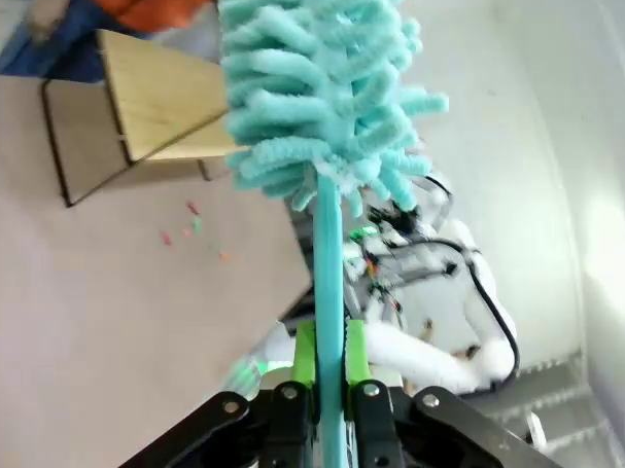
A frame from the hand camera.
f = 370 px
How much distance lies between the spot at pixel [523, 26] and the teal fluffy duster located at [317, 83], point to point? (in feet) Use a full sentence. The distance separating the spot at pixel [523, 26] and the teal fluffy duster located at [317, 83] is roughly 13.3 ft.
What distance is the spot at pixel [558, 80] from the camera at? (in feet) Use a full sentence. The depth at the spot at pixel [558, 80] is 8.8 ft.
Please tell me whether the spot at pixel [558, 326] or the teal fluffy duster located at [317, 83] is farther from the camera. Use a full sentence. Of the spot at pixel [558, 326] and the teal fluffy duster located at [317, 83], the camera is farther from the spot at pixel [558, 326].
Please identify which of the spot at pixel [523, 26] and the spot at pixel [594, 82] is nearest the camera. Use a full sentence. Between the spot at pixel [523, 26] and the spot at pixel [594, 82], the one closer to the camera is the spot at pixel [594, 82].
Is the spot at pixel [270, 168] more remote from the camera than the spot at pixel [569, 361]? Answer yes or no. No.
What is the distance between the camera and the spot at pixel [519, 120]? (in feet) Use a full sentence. The depth at the spot at pixel [519, 120] is 11.4 ft.
